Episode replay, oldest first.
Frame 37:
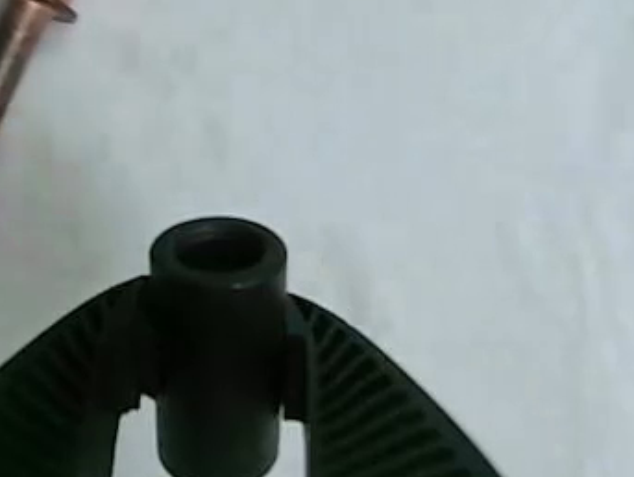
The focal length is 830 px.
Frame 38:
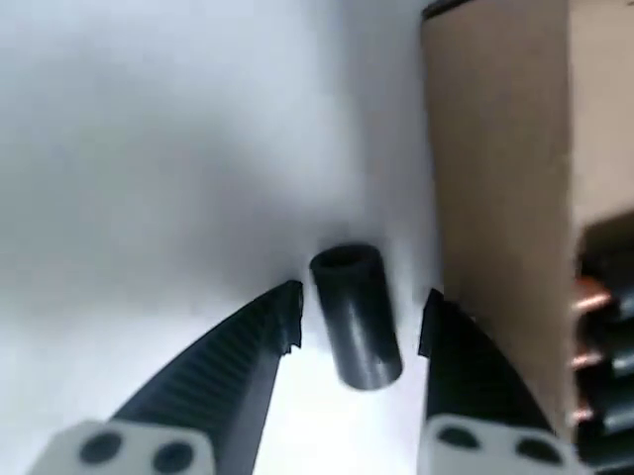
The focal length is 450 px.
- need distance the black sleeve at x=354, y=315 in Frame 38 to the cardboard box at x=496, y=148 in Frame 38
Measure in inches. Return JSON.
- {"answer_in": 2.2}
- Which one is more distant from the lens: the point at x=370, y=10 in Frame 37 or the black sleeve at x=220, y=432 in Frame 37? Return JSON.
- {"answer": "point at x=370, y=10 in Frame 37"}
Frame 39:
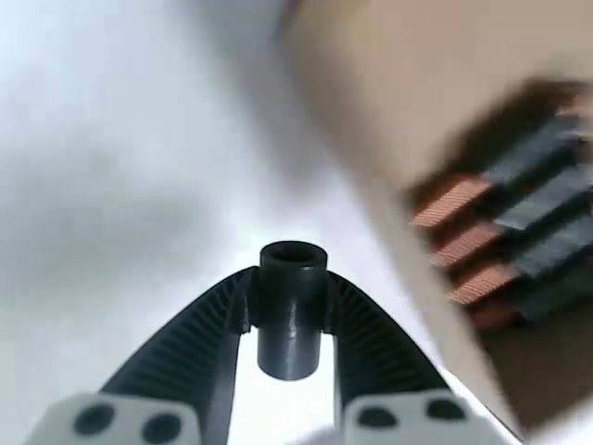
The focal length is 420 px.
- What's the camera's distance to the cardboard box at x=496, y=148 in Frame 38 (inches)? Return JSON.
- {"answer_in": 3.7}
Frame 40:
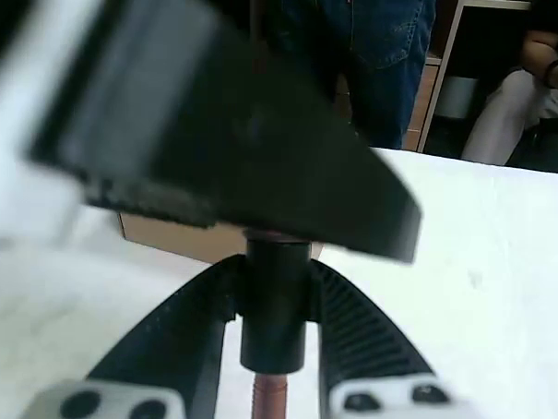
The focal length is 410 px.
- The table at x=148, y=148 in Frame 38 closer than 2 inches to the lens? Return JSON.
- {"answer": false}
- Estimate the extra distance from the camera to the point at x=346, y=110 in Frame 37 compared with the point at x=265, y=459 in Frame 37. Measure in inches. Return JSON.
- {"answer_in": 2.1}
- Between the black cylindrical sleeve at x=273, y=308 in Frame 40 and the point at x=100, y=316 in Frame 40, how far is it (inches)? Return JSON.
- {"answer_in": 7.7}
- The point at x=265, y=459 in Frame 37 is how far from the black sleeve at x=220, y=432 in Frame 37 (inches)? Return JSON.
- {"answer_in": 0.5}
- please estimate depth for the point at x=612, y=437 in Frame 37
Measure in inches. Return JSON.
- {"answer_in": 7.5}
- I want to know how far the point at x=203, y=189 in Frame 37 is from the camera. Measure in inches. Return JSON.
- {"answer_in": 7.4}
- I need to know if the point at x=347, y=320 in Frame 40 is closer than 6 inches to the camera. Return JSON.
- {"answer": true}
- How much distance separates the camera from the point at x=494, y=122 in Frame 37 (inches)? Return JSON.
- {"answer_in": 7.7}
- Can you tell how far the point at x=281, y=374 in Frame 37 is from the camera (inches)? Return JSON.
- {"answer_in": 5.2}
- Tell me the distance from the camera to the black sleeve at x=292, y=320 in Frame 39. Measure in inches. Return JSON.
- {"answer_in": 4.9}
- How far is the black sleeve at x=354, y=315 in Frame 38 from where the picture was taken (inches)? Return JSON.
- {"answer_in": 4.8}
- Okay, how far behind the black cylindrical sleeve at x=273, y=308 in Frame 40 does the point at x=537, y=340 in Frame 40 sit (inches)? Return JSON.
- {"answer_in": 5.7}
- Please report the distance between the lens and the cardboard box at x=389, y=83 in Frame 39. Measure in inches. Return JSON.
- {"answer_in": 6.0}
